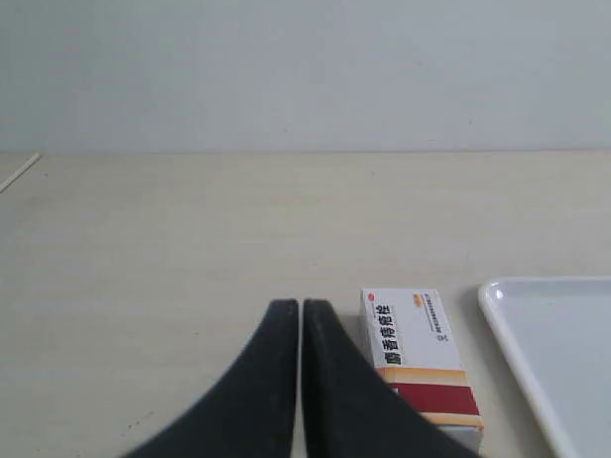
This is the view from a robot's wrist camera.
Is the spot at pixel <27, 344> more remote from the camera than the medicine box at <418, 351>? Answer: yes
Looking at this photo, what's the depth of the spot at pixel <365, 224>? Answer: 507 mm, roughly.
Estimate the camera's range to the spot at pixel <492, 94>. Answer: Roughly 603 mm from the viewpoint.
